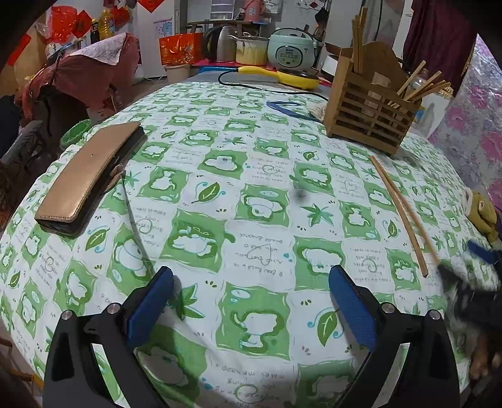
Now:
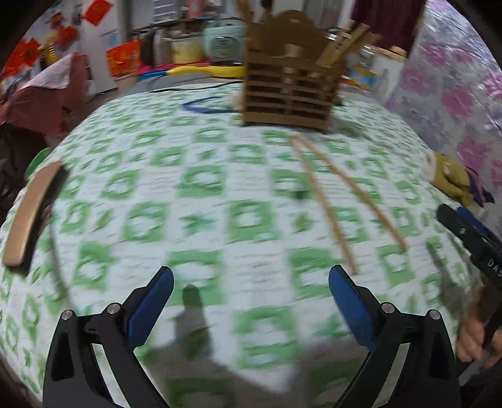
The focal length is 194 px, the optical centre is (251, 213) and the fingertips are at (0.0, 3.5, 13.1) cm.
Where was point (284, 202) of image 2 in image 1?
[379, 211]
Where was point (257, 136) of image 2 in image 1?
[345, 149]
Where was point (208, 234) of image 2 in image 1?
[329, 226]
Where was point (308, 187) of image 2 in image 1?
[392, 202]
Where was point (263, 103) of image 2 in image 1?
[351, 120]
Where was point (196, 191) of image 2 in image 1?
[309, 186]
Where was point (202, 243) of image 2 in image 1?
[324, 233]
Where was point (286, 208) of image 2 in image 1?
[381, 216]
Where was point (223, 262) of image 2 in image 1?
[343, 251]
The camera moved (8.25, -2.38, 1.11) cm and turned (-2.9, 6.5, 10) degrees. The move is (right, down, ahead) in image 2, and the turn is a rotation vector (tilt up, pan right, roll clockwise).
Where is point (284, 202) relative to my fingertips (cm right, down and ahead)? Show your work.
Match in image 1: (379, 211)
Lens distortion: too large to triangulate
Estimated depth ≈ 18.0 cm
Right of the camera = (x - centre x) × depth / focal length = (284 - 251) × 18.0 / 194 = 3.1 cm
Down from the camera = (y - centre y) × depth / focal length = (202 - 213) × 18.0 / 194 = -1.0 cm
Offset = (right, down, depth) - fingertips = (3.1, -1.0, 18.0) - (0.0, 3.5, 13.1) = (3.1, -4.5, 4.9) cm
Between the fingers? no
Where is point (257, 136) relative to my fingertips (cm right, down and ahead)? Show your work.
Match in image 1: (345, 149)
Lens distortion: too large to triangulate
Estimated depth ≈ 25.0 cm
Right of the camera ≈ 0.8 cm
Down from the camera ≈ -10.5 cm
Offset = (right, down, depth) - fingertips = (0.8, -10.5, 25.0) - (0.0, 3.5, 13.1) = (0.8, -14.0, 11.9) cm
Between the fingers? no
